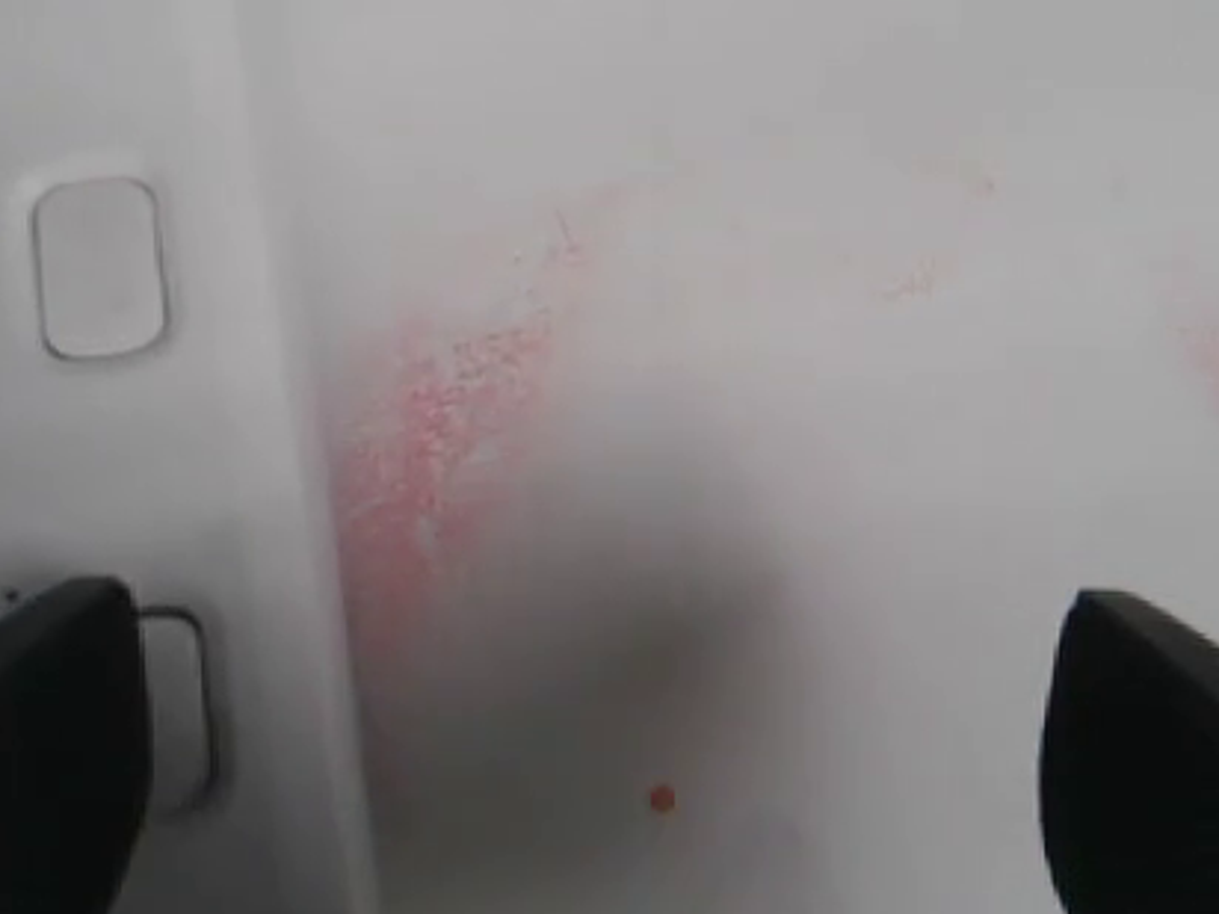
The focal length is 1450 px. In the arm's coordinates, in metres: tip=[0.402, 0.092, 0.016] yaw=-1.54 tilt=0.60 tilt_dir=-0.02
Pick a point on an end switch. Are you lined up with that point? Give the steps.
End switch: at (181, 708)
Going straight down, the gripper lands at: (576, 755)
Error right in the image: about -0.034 m
Error up in the image: about 0.004 m
Image right, in the arm's axes = (cos(yaw), sin(yaw)) = (cos(-1.54), sin(-1.54)) = (0.031, -1.000)
Image up, in the arm's axes = (-sin(yaw), cos(yaw)) = (1.000, 0.031)
Move = error right * image right + error up * image up = -0.034 * (0.031, -1.000) + 0.004 * (1.000, 0.031) = (0.003, 0.034) m
New position = tip + move = (0.402, 0.092) + (0.003, 0.034) = (0.405, 0.126) m
Distance to move = sqrt(0.003^2 + 0.034^2) = 0.034 m
Lined up (within 0.02 m)? 0.034 >= 0.02, so no
